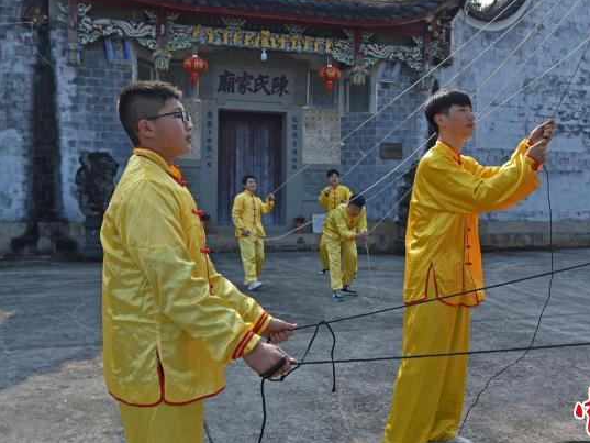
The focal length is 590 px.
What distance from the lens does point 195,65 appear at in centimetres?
1142

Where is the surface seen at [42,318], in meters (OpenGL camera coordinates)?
(-2.59, -0.99, -6.25)

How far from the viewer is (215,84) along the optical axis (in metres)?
12.6

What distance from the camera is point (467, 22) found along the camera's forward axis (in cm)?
1322

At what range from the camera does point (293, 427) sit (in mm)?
3461

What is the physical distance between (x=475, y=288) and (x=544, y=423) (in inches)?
41.0

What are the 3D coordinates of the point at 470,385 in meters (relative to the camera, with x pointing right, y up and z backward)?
(1.24, -1.15, -4.12)

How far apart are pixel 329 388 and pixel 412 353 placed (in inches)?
48.9

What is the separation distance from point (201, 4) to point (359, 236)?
19.9 feet

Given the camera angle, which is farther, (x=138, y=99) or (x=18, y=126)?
(x=18, y=126)

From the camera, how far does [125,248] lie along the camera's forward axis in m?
2.00

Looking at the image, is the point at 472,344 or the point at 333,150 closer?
the point at 472,344

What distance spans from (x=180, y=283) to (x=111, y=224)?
393 millimetres

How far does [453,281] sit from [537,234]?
39.8 feet

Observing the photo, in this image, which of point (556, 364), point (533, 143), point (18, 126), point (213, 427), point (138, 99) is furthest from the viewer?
point (18, 126)

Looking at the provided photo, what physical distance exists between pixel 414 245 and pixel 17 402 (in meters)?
2.70

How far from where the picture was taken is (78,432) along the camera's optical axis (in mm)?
3415

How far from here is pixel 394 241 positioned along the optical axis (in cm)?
1287

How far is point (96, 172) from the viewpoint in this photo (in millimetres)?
10481

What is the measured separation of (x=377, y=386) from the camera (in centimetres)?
414

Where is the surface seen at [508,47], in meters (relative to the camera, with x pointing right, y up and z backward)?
(5.08, 4.14, -13.73)

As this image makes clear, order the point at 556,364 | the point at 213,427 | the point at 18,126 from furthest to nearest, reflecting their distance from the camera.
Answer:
the point at 18,126 → the point at 556,364 → the point at 213,427

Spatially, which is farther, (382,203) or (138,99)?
(382,203)
